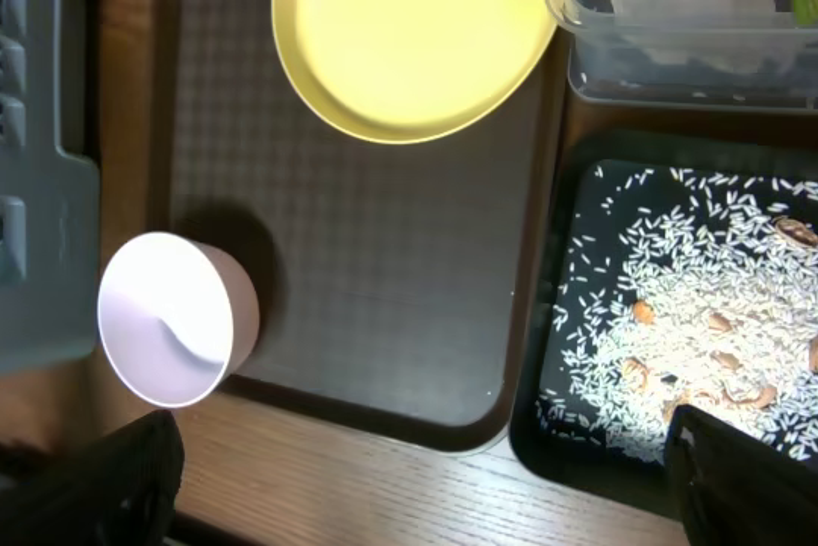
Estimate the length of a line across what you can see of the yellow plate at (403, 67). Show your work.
Physical size ~ 15.4 cm
Edge pixels: (287, 72), (529, 72)
Size in the image = 529 - 287 = 242 px
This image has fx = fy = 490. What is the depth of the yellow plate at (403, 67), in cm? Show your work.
Depth = focal length * physical size / size in the image = 490 * 15.4 / 242 = 31.2 cm
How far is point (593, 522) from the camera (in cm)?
28.7
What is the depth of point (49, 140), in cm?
36.7
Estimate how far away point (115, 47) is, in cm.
39.0
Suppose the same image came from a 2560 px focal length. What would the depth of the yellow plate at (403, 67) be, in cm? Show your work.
Depth = focal length * physical size / size in the image = 2560 * 15.4 / 242 = 162.9 cm
